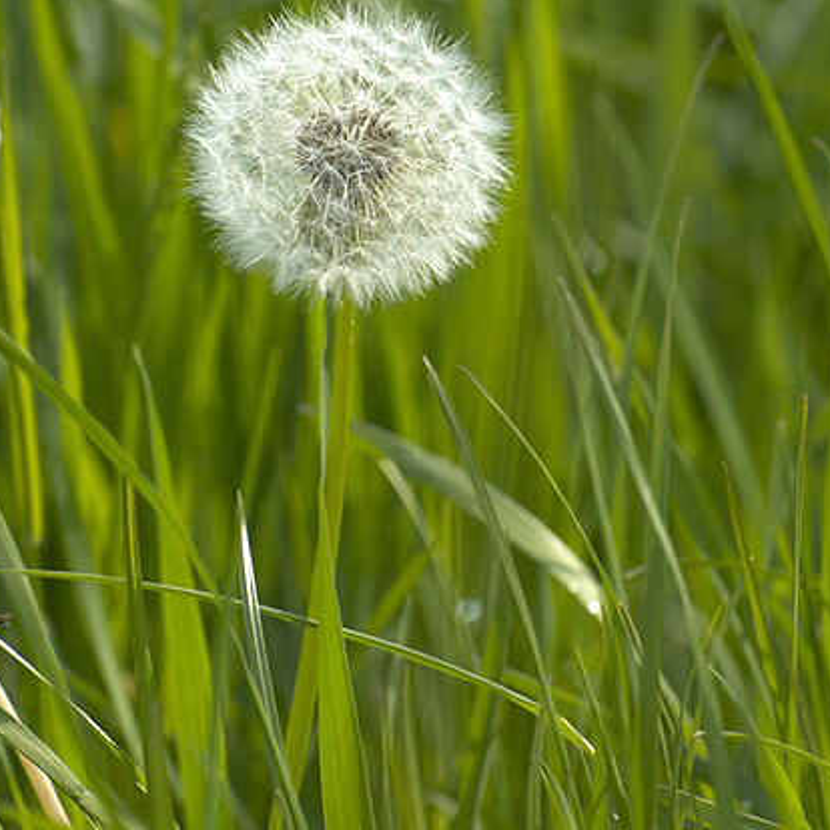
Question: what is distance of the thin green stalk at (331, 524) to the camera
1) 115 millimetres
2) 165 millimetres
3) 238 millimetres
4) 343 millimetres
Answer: 4

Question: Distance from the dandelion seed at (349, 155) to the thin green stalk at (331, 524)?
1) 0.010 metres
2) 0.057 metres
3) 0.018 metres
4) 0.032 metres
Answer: 2

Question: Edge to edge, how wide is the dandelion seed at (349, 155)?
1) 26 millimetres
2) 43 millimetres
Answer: 2

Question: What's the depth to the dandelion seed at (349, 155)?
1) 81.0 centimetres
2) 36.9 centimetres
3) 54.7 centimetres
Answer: 2

